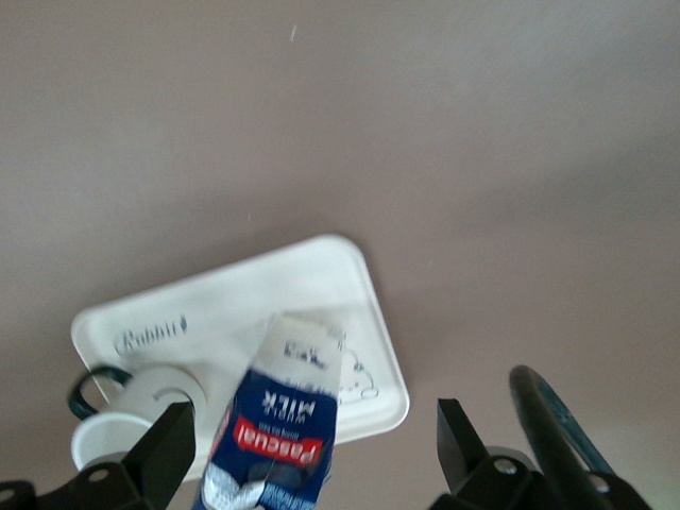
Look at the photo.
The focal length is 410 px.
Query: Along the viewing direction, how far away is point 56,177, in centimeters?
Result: 38 cm or so.
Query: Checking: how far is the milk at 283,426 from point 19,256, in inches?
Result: Roughly 13 in in a straight line.
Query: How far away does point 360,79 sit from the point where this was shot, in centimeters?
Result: 34 cm from the camera.
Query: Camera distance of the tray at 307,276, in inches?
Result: I'd estimate 15 in.
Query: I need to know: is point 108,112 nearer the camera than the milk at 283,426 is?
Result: no
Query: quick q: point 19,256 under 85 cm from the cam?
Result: yes
